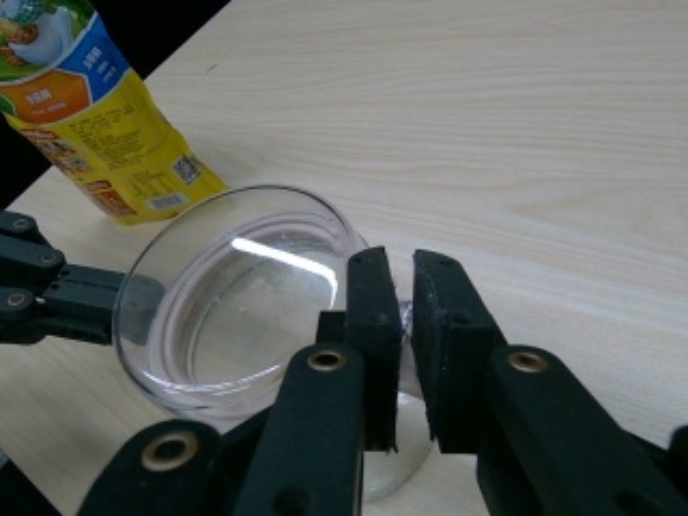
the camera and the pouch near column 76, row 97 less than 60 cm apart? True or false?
true
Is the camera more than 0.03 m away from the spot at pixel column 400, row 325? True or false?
true
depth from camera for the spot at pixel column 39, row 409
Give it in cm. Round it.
29 cm
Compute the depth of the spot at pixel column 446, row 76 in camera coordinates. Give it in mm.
356 mm
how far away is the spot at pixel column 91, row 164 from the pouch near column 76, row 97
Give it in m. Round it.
0.05 m
